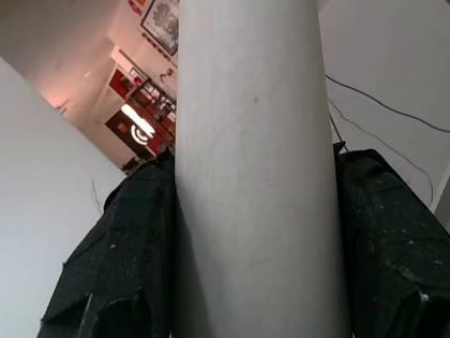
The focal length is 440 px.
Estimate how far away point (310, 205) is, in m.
0.079
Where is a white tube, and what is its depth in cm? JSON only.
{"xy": [261, 312], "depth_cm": 7.2}
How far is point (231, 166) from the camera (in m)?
0.079
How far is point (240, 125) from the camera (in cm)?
8.2
